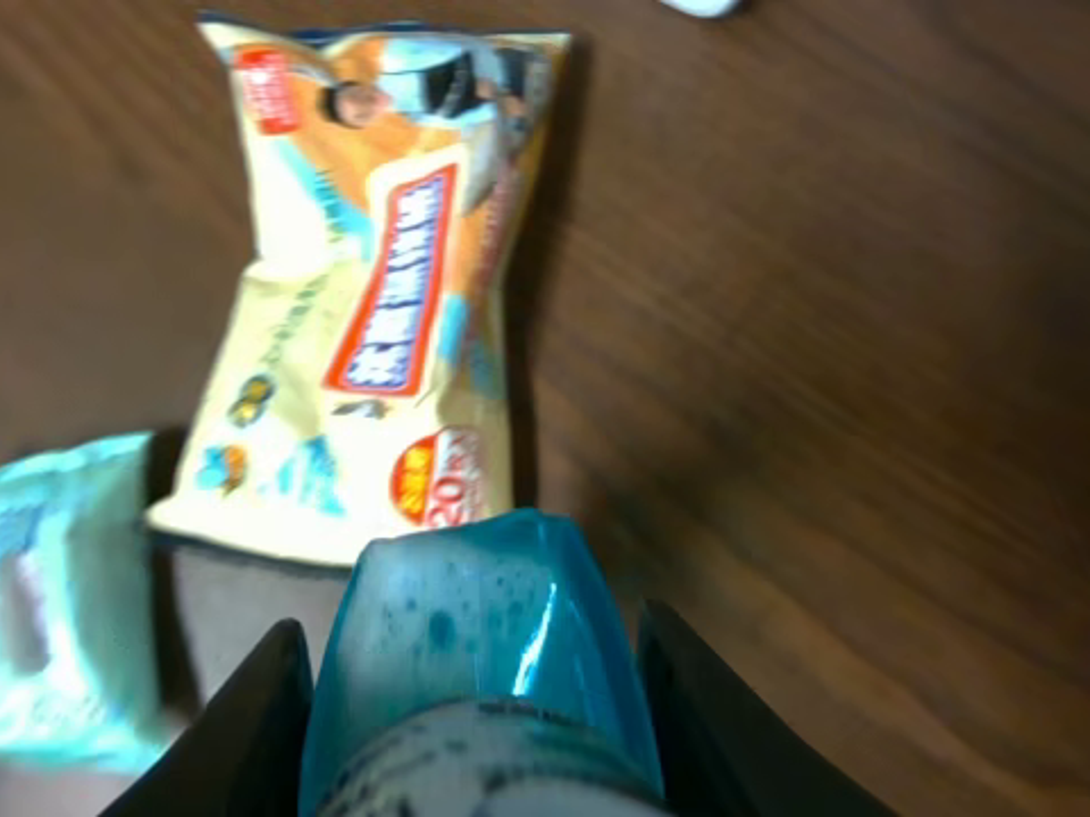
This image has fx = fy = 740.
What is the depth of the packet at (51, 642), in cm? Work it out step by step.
Real size ≈ 11.3 cm
Edge pixels: (42, 454), (57, 765)
Apparent size = √((57 - 42)² + (765 - 454)²) = 311 px
Distance = focal length · real size / apparent size = 740 · 11.3 / 311 = 26.9 cm
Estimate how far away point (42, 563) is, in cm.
25.9
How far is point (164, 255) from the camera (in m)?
0.313
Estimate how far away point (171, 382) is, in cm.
30.5
